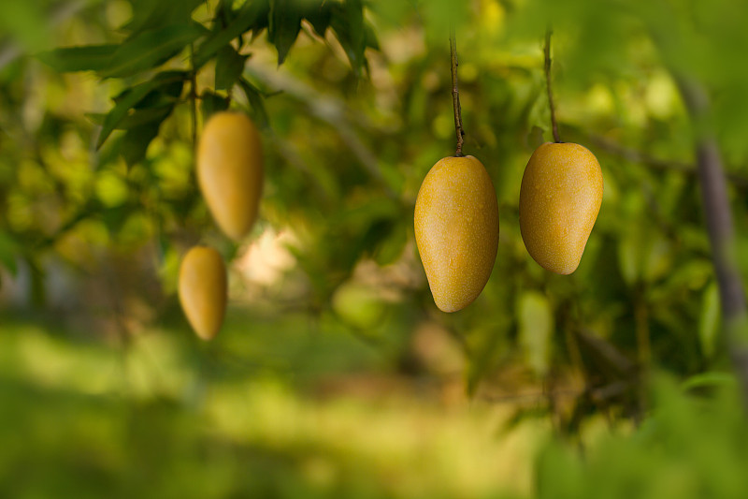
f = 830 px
The 3D distance between the blurred mango at (x=203, y=290) and the thin stem at (x=456, y=95) comes to 341 millimeters.
Comparing the blurred mango at (x=203, y=290) and the ripe mango at (x=457, y=230), the more distant object is the blurred mango.
The camera sees the thin stem at (x=456, y=95) at a depth of 721 millimeters.
By my estimate, the spot at pixel (x=453, y=197) is 735 millimeters from the camera.
The estimated depth of the spot at pixel (x=590, y=187) from the camera is 765 millimeters.
The ripe mango at (x=457, y=230) lies at a distance from the spot at pixel (x=590, y=187) of about 134 millimeters.
Along the camera's viewing axis, the spot at pixel (x=557, y=242) is 764 millimeters out.
